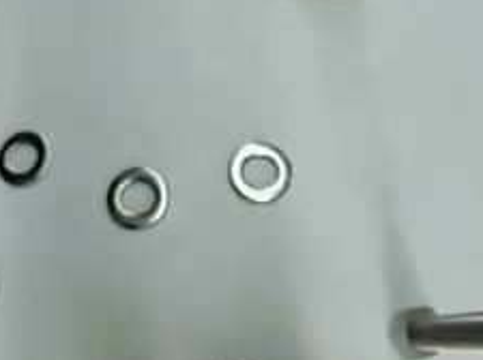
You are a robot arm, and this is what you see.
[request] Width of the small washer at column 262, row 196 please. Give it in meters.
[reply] 0.019 m.
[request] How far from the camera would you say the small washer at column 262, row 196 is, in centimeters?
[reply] 13.7 cm.
